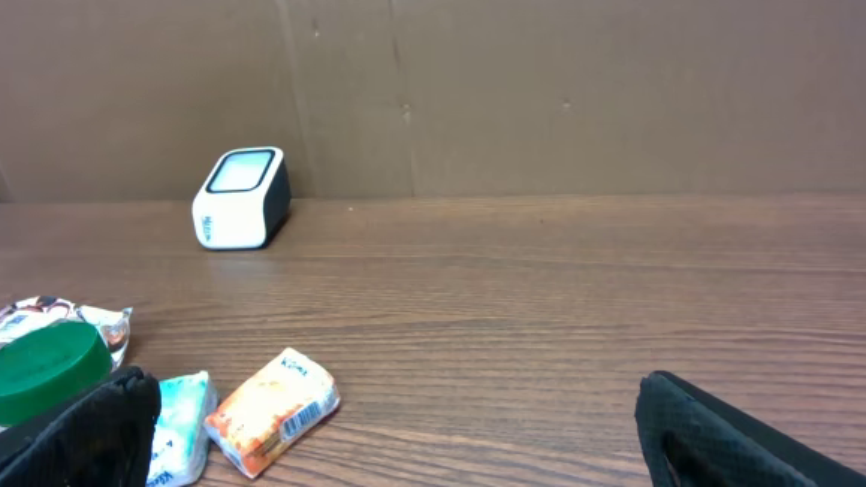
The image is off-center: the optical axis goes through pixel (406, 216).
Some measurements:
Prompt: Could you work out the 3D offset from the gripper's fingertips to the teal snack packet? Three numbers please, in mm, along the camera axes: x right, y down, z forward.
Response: [-143, 86, 225]

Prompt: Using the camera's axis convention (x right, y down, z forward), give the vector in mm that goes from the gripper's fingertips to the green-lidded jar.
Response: [-207, 51, 188]

